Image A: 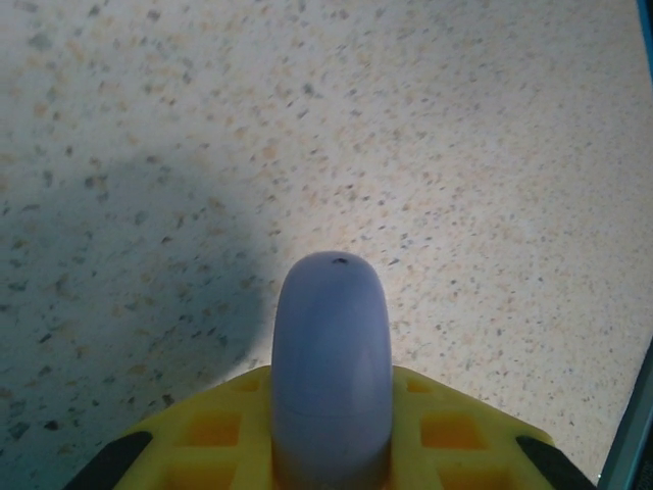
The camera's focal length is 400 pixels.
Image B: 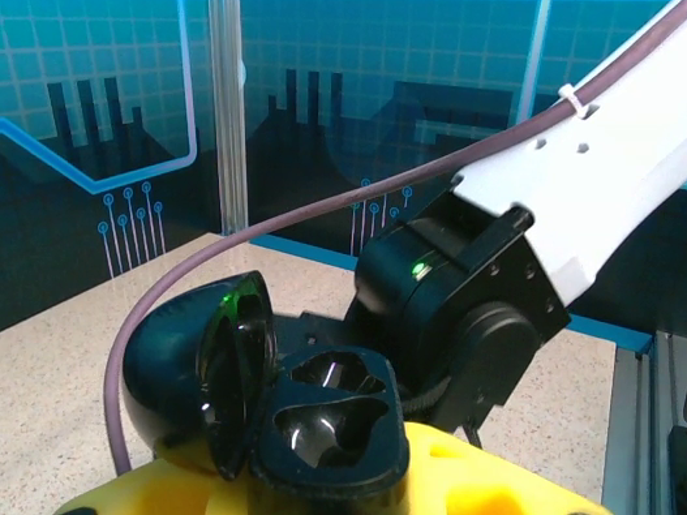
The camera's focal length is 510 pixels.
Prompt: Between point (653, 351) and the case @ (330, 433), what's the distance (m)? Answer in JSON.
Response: {"result_m": 0.741}

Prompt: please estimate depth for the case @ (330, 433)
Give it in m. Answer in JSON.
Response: {"result_m": 0.073}

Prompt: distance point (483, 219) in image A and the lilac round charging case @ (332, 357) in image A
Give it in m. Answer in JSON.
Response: {"result_m": 0.148}

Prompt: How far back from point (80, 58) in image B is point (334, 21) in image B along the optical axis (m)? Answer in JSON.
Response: {"result_m": 0.114}

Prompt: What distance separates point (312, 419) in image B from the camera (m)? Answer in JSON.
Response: {"result_m": 0.073}

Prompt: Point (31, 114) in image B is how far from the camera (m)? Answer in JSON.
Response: {"result_m": 0.623}

